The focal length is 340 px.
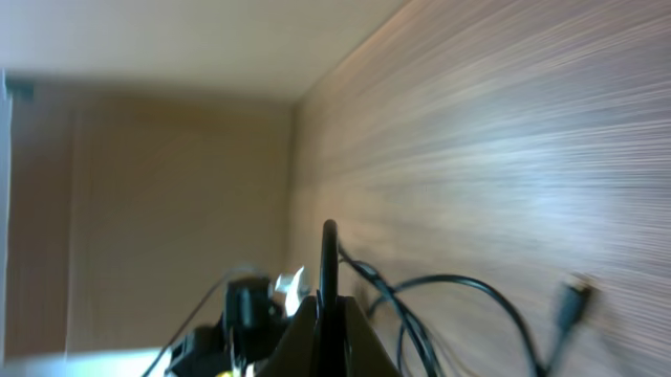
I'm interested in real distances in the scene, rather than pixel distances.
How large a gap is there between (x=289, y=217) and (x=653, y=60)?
2.995 ft

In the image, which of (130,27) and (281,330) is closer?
(281,330)

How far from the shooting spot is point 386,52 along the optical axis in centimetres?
55.0

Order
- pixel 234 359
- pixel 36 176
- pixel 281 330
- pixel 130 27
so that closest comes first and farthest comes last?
pixel 234 359, pixel 281 330, pixel 130 27, pixel 36 176

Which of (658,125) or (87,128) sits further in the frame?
(87,128)

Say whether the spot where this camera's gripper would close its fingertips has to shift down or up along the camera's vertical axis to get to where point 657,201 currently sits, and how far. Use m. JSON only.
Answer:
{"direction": "up", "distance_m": 0.026}

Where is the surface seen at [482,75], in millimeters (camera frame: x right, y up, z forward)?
(159, 118, 357)

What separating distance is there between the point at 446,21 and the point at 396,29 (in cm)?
12.1

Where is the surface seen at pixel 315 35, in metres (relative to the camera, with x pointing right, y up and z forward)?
(-0.033, 0.288, 0.641)

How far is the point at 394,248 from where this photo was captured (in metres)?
0.495

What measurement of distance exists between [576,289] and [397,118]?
12.66 inches

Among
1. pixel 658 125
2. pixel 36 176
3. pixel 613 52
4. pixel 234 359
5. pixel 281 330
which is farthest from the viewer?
pixel 36 176

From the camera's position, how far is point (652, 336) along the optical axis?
8.45 inches

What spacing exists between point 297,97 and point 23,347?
998 millimetres

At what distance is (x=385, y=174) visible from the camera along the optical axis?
533 mm

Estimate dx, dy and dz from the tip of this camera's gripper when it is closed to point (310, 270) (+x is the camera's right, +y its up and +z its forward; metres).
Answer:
(-0.053, -0.171, 0.745)

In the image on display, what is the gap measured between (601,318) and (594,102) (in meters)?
0.159

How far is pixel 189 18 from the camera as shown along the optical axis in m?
0.593

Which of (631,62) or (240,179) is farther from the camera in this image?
(240,179)

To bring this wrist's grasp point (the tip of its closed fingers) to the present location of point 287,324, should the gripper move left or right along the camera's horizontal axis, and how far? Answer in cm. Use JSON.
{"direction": "left", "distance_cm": 6.8}

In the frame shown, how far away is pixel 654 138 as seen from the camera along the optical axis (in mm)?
218

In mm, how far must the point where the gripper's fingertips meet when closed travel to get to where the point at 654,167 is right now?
247

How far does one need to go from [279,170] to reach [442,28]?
739 millimetres

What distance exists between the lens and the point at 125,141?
92.9 cm

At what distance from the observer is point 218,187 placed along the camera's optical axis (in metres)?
1.018

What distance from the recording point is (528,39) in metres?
0.307

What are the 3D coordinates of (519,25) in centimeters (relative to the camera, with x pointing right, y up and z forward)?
(17.6, 15.3, 31.7)
